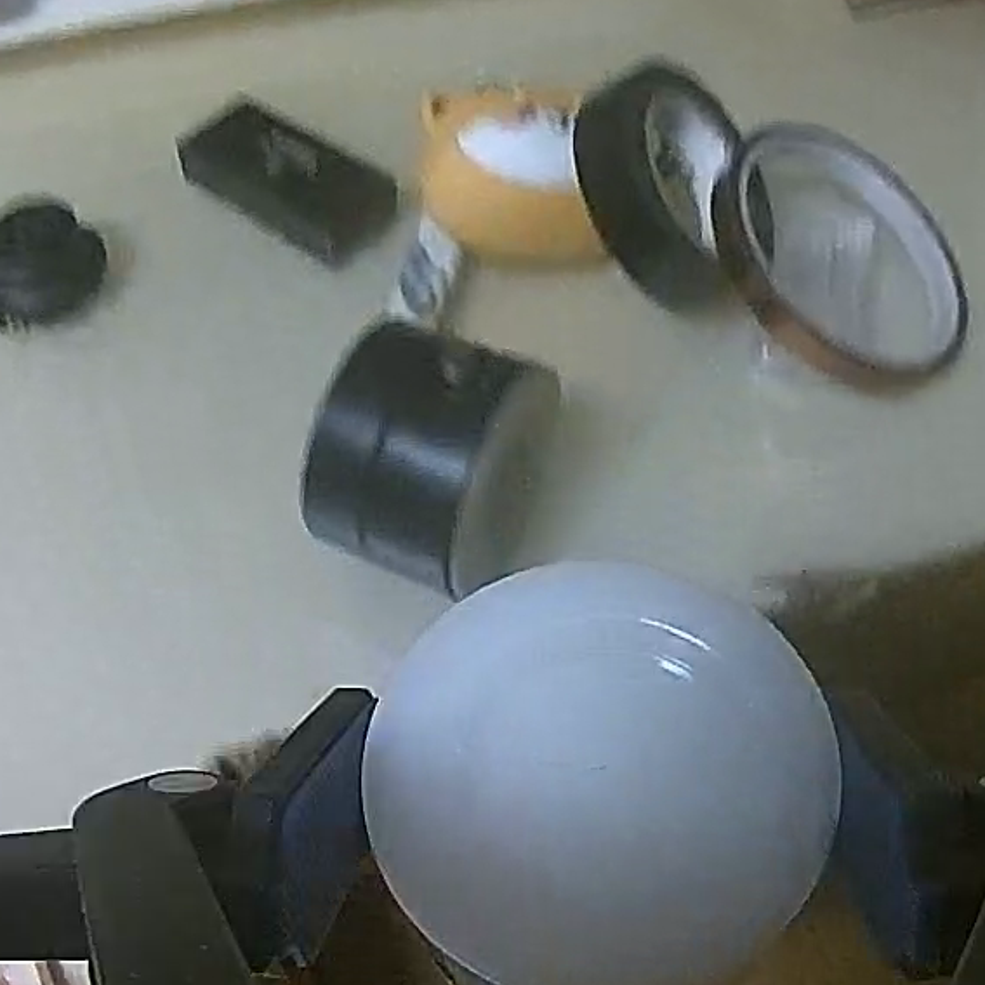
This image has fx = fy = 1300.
If one sentence says the small black box seen at [289, 178] is not left of centre and another says the small black box seen at [289, 178] is not right of centre, which sentence is wrong, the first or the second? the first
Which way should the wrist shift in the image, left or right, to go from hovering above the black knob to hovering above the white bottle seen at [598, 747]? right
If a scanner read the photo column by column starting from the left, which would it reach first: the white bottle seen at [598, 747] or the black knob? the black knob
If a robot cleared objects in order of distance from the camera, farthest first, would the white bottle seen at [598, 747] be cleared before the orange toy? no
Which side of centre, left or right, is the only one the part of the small black box seen at [289, 178] is absent from? right
If objects in the photo were listed from top to bottom, which of the orange toy or the white bottle seen at [598, 747] would come later? the white bottle
